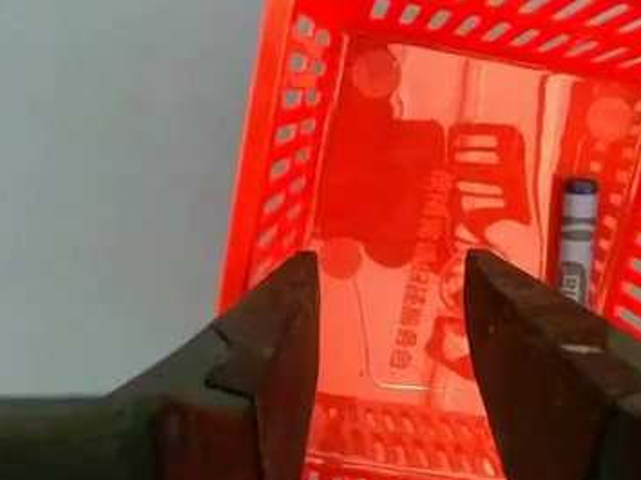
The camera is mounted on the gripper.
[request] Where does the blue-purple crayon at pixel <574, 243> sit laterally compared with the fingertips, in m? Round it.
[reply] 0.05 m to the right to line up with the blue-purple crayon at pixel <574, 243>.
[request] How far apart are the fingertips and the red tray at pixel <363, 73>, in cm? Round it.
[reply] I estimate 6 cm.
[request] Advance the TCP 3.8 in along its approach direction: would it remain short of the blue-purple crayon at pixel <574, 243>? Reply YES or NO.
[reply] NO
